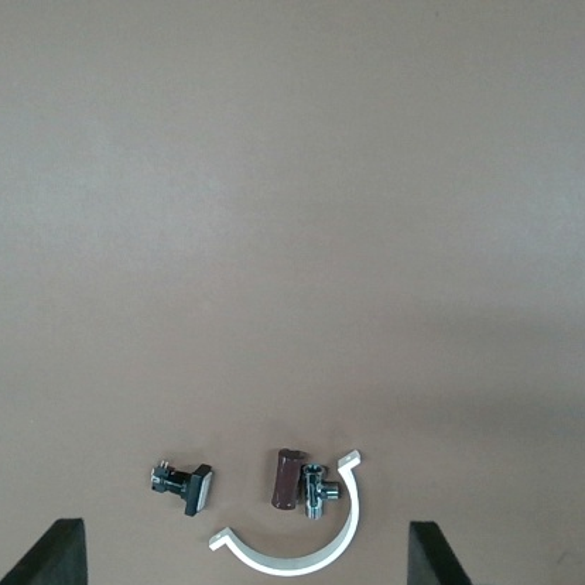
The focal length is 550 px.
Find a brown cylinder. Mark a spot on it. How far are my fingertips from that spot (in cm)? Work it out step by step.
Where the fingertips would meet: at (247, 552), depth: about 16.4 cm
Brown cylinder: at (291, 459), depth: about 59.7 cm
Ahead = object depth - fingertip depth = 59.7 - 16.4 = 43.3 cm
Right of the fingertips: about 2.2 cm
Down from the fingertips: about 6.3 cm
Straight-line distance = sqrt(ahead^2 + right^2 + down^2) = sqrt(43.3^2 + 2.2^2 + 6.3^2) = 43.8 cm
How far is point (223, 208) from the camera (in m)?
0.575
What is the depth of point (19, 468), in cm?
63.4
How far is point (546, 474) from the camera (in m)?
0.606
